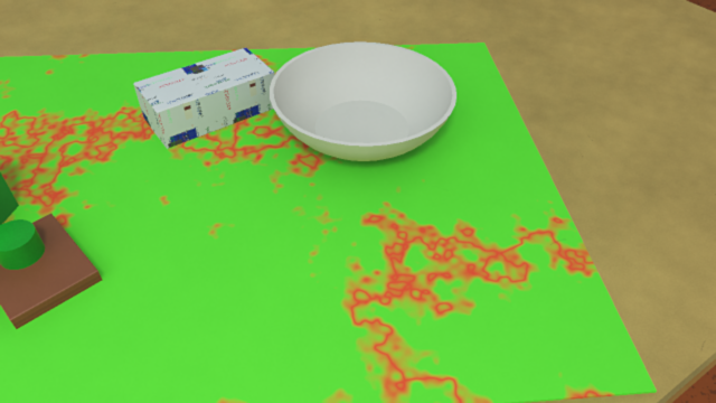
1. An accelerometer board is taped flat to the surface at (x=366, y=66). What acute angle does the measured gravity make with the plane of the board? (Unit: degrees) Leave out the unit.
35
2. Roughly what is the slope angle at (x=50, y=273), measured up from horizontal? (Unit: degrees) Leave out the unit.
0
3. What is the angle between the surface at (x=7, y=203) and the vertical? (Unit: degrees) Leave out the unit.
0
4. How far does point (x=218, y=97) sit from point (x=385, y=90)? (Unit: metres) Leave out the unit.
0.129
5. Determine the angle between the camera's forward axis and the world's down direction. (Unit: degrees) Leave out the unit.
46
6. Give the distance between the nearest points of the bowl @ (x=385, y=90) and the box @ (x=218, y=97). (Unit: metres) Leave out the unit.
0.009
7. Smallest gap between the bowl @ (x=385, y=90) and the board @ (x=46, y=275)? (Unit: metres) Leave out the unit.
0.143
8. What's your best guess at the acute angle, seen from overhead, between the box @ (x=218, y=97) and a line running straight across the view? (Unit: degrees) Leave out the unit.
36
